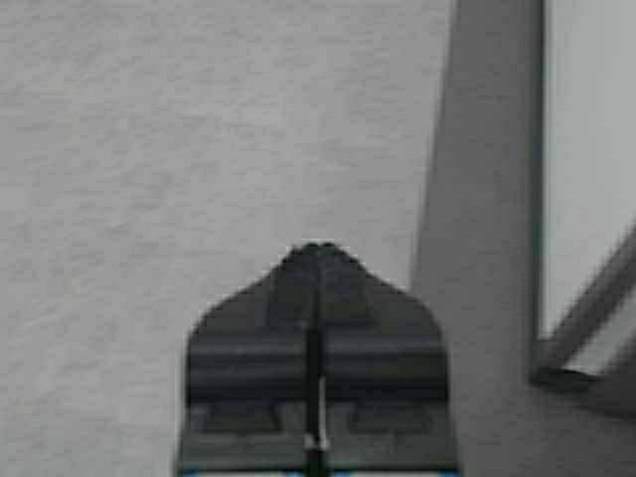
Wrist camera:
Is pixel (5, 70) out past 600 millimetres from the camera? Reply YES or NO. YES
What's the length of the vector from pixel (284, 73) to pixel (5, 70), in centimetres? 54.4
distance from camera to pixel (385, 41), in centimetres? 139.0
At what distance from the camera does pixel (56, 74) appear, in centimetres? 124.5
